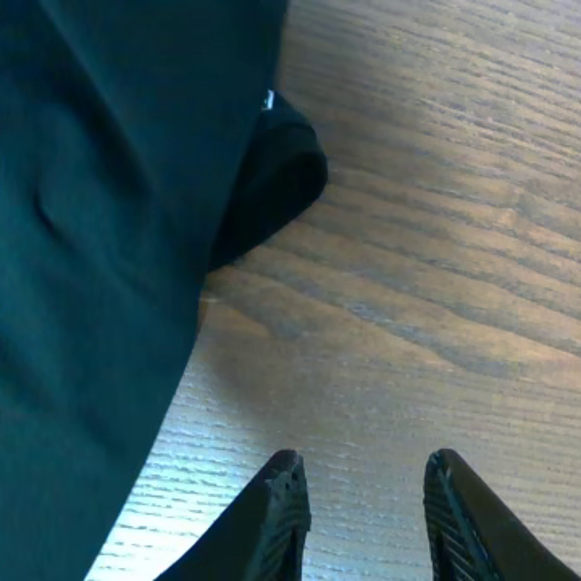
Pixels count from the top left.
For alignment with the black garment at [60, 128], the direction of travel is left.
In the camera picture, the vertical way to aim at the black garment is up.
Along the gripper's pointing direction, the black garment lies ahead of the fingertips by 9.3 centimetres.
